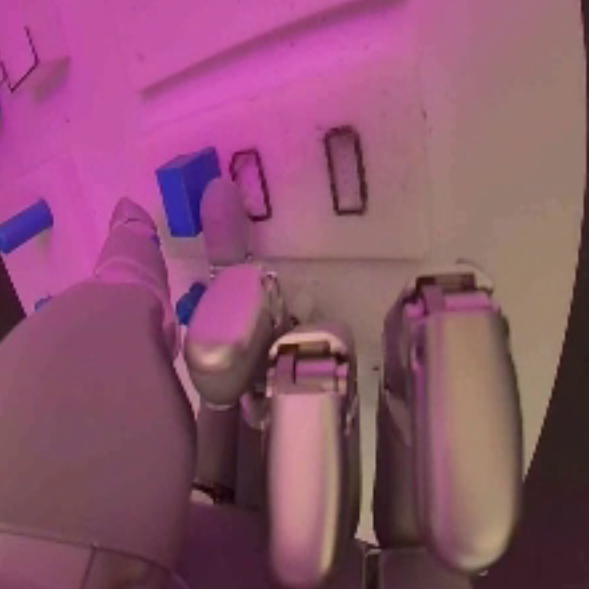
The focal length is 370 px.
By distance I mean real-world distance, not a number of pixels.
From point [430, 1] to point [97, 211] it is 18.4 cm.
From point [427, 17] to point [131, 166] it is 13.9 cm.
From point [438, 17] to point [179, 73] it is 9.3 cm.
Along the camera's viewing axis, point [241, 193] is 13.8 cm out.
Depth-wise, of point [430, 1] and point [97, 211], the nearer is point [430, 1].
Point [438, 17] appears at a camera distance of 9.7 cm.
In camera coordinates, point [179, 73] has a depth of 12.6 cm.
From the lens, point [427, 17] is about 9.8 cm away.
